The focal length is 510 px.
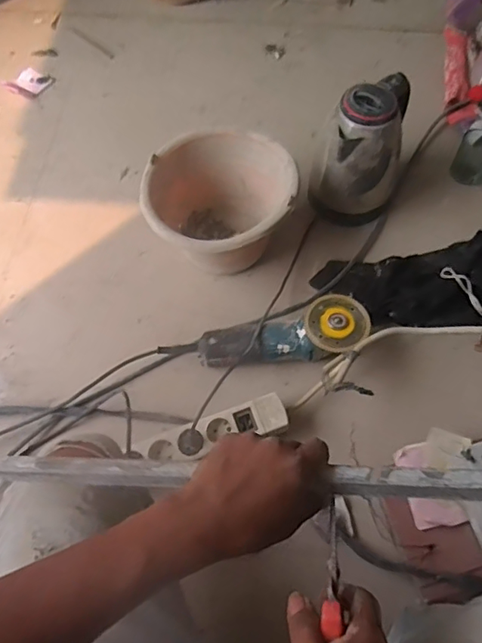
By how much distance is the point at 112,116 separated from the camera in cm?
110.5

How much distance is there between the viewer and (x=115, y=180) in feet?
3.405

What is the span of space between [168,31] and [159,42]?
42mm

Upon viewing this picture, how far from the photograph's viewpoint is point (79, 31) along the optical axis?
123.3 centimetres

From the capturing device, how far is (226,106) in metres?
1.121

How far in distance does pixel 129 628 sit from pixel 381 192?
0.766 m

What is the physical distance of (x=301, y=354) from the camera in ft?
2.678

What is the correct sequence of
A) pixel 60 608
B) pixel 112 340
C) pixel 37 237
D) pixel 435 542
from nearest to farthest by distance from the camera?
pixel 60 608, pixel 435 542, pixel 112 340, pixel 37 237

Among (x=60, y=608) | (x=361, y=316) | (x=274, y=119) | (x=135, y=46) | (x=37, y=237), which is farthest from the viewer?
(x=135, y=46)

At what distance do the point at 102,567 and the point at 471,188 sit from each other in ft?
3.068

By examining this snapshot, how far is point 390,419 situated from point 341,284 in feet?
0.804

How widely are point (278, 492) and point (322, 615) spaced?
0.091 m

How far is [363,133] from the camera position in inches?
31.67

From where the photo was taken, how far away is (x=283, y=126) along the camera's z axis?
106.1 centimetres

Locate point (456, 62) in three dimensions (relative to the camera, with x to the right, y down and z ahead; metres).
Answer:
(0.458, -0.549, 1.078)

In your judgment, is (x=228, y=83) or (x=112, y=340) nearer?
(x=112, y=340)

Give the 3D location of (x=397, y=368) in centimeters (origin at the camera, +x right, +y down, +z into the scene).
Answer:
(26.0, 7.7, 84.3)

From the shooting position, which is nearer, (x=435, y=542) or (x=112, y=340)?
(x=435, y=542)

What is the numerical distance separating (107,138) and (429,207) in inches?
26.60

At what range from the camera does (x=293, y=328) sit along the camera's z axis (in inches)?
31.94

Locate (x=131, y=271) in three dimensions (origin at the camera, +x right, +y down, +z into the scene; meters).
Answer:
(-0.196, -0.089, 0.913)

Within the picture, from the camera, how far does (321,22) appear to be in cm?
122.4

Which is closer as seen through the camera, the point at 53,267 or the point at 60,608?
the point at 60,608
